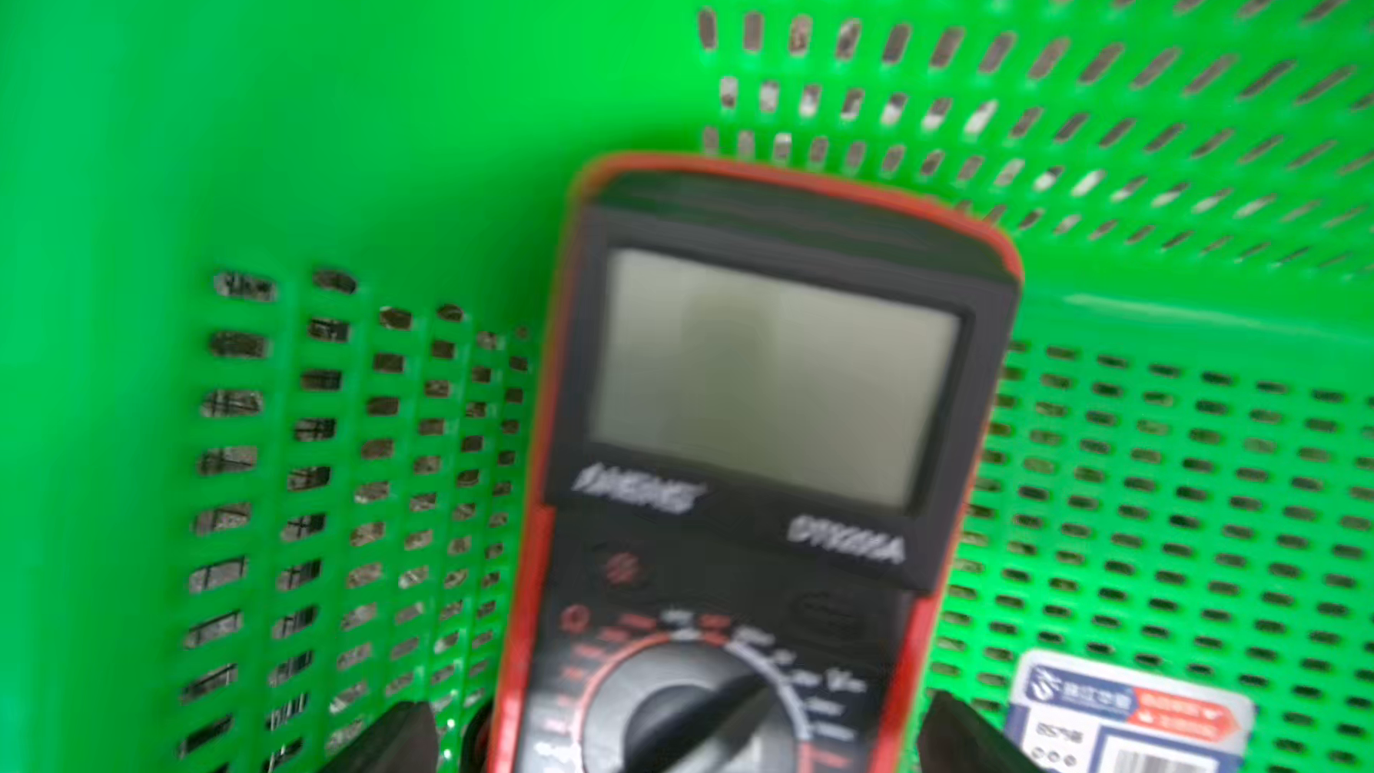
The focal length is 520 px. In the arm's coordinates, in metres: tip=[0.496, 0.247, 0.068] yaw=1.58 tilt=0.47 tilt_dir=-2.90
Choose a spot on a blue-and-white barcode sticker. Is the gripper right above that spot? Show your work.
Blue-and-white barcode sticker: pixel (1129, 741)
Going straight down, the gripper lands at: (681, 714)
Gap right in the image ≈ 0.108 m
Gap up in the image ≈ -0.020 m
Image right, in the arm's axes = (cos(yaw), sin(yaw)) = (cos(1.58), sin(1.58)) = (-0.009, 1.000)
Image up, in the arm's axes = (-sin(yaw), cos(yaw)) = (-1.000, -0.009)
Move = gap right × image right + gap up × image up = 0.108 × (-0.009, 1.000) + (-0.020) × (-1.000, -0.009) = (0.019, 0.108) m
New position = tip + move = (0.496, 0.247) + (0.019, 0.108) = (0.515, 0.355) m
Length of the move = √(0.019² + 0.108²) = 0.110 m
Lined up (within 0.02 m)? 0.110 ≥ 0.02, so no
